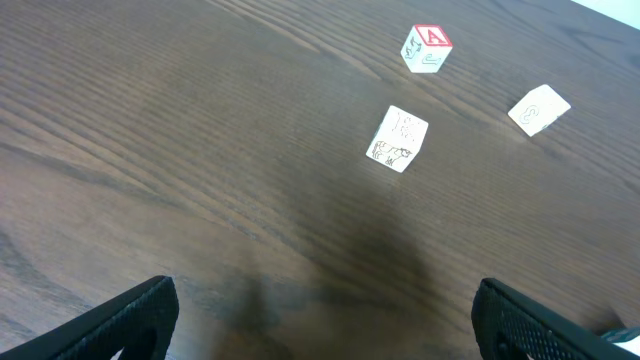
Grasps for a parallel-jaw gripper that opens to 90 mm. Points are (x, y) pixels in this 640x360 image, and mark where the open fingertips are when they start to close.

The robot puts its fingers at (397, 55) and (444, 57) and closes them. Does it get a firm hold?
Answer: Yes

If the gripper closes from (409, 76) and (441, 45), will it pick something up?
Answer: Yes

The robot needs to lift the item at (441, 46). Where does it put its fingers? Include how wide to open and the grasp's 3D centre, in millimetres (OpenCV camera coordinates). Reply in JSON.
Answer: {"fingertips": [[388, 61], [459, 70]], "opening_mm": 75, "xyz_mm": [96, -107, 302]}

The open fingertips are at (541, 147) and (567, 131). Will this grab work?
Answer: No

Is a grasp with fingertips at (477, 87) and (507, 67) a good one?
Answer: No

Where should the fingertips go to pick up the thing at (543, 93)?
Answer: [[501, 89], [560, 147]]

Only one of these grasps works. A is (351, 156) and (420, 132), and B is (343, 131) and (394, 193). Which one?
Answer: A

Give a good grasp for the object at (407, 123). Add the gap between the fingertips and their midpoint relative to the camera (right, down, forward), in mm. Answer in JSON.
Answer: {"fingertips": [[359, 131], [423, 162]], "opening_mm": 53, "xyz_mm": [51, -25, 242]}

